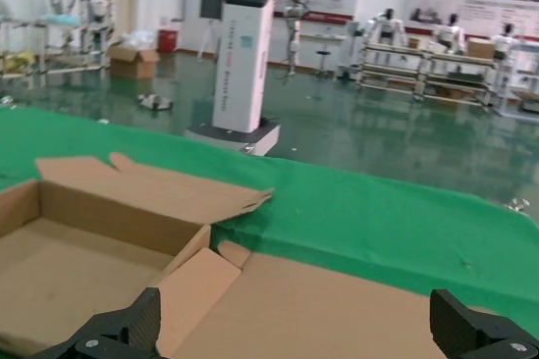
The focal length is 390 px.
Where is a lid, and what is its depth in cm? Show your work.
Position in the image: (199, 200)
Endpoints: (36, 161), (251, 210)
Size in pixels = √((251 − 36)² + (210 − 161)²) = 221 px
Actual size ≈ 30.9 cm
Distance from the camera = focal length × actual size / size in pixels = 390 × 30.9 / 221 = 54.5 cm
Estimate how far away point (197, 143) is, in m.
0.831
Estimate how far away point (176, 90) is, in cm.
483.6
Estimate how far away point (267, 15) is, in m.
2.509
